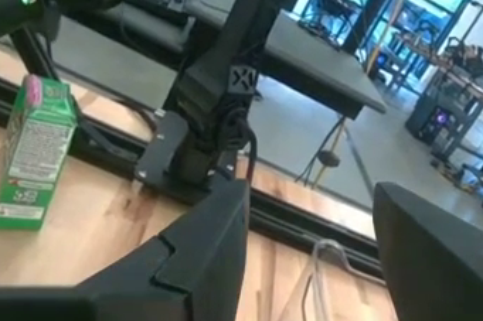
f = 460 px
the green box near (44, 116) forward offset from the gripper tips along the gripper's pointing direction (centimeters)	25.1
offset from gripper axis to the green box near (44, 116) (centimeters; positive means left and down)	+20.1, +7.3
